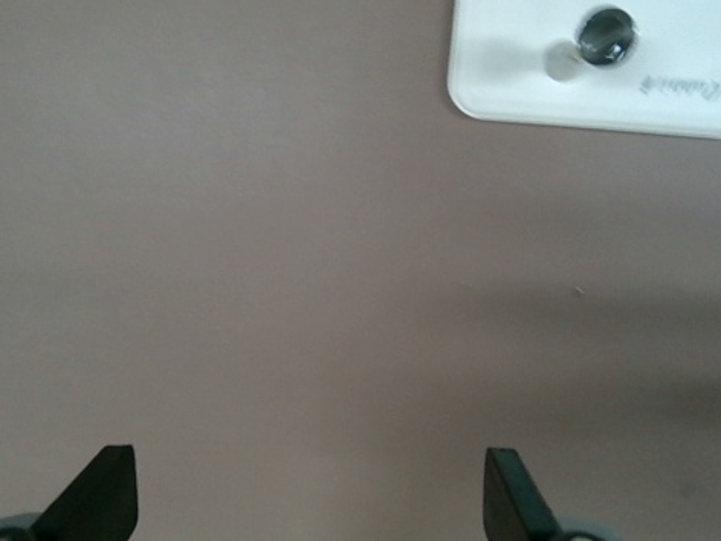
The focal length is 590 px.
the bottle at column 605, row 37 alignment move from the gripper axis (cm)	right by 21.5, up by 21.1
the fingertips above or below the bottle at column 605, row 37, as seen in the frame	below
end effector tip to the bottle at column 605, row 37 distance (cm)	44.1
